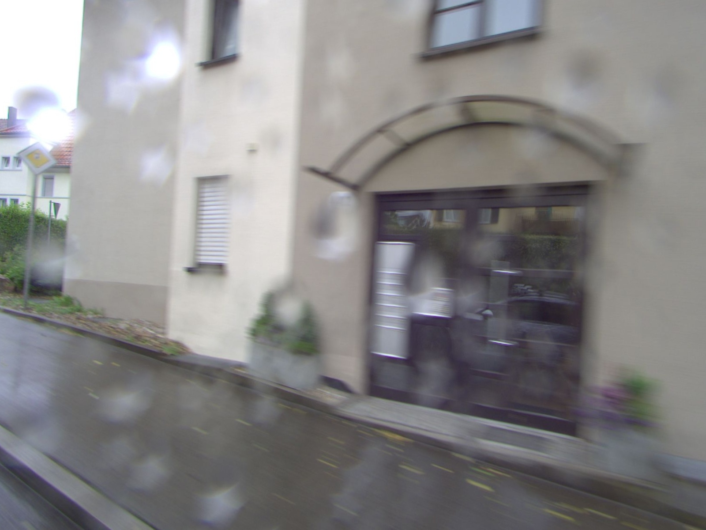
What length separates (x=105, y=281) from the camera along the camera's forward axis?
25.3 ft

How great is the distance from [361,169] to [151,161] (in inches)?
170

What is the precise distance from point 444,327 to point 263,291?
227cm

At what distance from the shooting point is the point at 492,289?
6.72 metres

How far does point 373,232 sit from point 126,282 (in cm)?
491

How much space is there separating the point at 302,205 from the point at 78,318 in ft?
15.6

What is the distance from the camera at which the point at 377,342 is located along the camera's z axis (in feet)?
15.1

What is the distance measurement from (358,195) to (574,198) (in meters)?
2.13

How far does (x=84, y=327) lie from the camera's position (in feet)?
21.2

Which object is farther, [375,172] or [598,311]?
[375,172]

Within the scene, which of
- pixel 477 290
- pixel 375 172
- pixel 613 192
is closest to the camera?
pixel 613 192

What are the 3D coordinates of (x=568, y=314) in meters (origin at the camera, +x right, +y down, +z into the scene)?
(4.56, 1.00, 9.17)

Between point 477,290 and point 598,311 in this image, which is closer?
point 598,311

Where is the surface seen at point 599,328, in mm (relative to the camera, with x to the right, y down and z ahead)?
(2073, 515, 3634)

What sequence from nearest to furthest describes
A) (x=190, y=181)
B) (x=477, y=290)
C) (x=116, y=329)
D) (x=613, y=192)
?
(x=613, y=192) → (x=477, y=290) → (x=190, y=181) → (x=116, y=329)

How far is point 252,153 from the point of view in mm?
5598

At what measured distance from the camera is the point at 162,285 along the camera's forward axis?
7021mm

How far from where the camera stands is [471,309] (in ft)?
14.0

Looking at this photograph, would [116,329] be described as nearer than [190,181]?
No

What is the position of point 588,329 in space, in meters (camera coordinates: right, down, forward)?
(2.06, 0.54, 3.77)

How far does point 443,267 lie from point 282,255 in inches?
104

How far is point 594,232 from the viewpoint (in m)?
3.82

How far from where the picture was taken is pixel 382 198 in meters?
4.71
